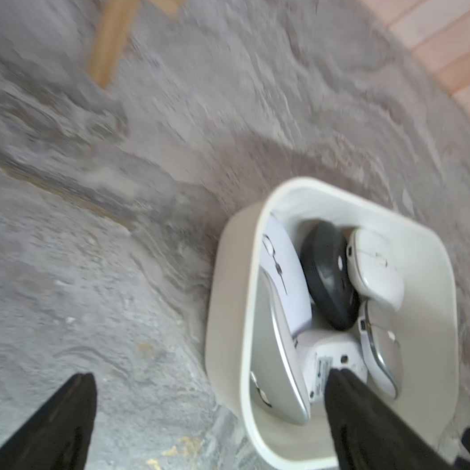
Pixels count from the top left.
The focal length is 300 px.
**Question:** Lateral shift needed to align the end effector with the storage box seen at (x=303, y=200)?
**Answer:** right by 7.0 cm

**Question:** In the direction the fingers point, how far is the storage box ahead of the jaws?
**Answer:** approx. 14.5 cm

